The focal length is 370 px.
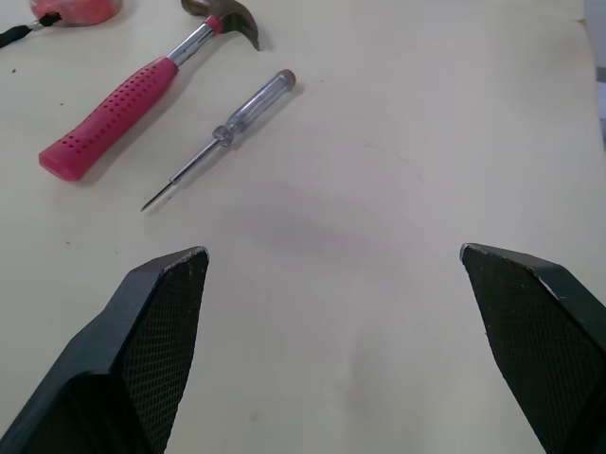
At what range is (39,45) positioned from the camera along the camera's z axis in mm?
253

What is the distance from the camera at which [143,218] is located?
192 millimetres

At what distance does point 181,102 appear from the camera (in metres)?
0.232

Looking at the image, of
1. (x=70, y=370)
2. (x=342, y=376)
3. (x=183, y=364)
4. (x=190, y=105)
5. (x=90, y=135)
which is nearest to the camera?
(x=70, y=370)

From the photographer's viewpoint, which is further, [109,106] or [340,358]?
[109,106]

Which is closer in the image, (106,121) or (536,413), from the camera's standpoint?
(536,413)

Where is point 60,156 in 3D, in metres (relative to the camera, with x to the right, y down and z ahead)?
(-0.125, -0.037, 0.189)

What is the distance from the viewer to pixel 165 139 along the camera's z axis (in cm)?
21.8

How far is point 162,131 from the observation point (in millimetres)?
220

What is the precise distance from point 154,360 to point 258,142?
6.67 inches

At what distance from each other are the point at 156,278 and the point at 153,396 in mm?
21

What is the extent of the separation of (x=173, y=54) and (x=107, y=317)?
221mm

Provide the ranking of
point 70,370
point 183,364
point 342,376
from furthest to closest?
point 342,376, point 183,364, point 70,370

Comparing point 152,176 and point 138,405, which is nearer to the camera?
point 138,405

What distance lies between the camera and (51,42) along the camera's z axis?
255 mm

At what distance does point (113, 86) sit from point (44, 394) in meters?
0.233

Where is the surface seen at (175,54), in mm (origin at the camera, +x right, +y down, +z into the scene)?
(-82, -113, 238)

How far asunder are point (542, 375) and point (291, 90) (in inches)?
8.23

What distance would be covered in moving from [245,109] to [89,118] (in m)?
0.086

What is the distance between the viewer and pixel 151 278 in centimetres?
7.1

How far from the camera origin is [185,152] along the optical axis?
214 millimetres

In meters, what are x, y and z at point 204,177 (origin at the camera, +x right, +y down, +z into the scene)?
(-0.054, -0.029, 0.205)

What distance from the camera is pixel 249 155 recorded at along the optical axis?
0.702ft
